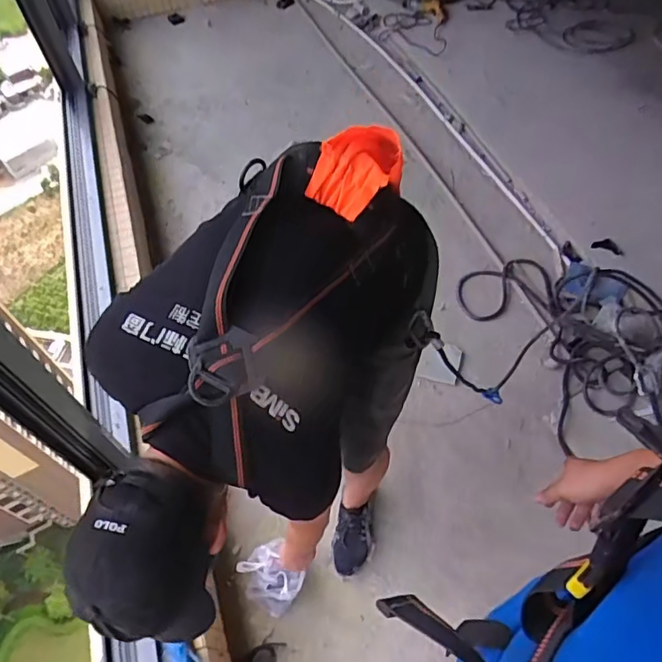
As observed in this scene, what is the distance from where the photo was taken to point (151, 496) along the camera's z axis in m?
0.660

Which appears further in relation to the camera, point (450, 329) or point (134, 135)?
point (134, 135)

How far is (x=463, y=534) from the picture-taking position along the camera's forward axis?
4.555 feet

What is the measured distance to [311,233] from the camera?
0.799m

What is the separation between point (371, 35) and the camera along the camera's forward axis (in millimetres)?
2238

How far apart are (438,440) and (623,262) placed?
0.805 metres

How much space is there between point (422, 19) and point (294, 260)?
1815 millimetres

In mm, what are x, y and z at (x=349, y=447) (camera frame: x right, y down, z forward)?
(37, 233, 1063)

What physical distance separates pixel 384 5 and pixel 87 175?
134.6 centimetres

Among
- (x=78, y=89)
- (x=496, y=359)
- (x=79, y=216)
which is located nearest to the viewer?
(x=496, y=359)

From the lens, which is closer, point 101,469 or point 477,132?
point 101,469

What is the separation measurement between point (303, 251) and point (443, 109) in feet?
4.875

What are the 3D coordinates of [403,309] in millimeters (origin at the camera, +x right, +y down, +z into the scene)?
(129, -38, 945)

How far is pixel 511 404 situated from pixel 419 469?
1.094 feet

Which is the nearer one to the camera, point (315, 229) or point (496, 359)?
point (315, 229)

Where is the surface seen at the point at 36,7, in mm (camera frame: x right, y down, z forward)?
(-1076, -1184, 1948)

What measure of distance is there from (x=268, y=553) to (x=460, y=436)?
2.079ft

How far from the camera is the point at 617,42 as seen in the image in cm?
189.7

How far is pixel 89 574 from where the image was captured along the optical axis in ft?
1.929

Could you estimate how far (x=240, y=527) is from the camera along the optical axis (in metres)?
1.454

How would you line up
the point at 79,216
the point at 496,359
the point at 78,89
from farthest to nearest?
1. the point at 78,89
2. the point at 79,216
3. the point at 496,359

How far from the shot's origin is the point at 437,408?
1618 mm

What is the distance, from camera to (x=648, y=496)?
0.940 feet
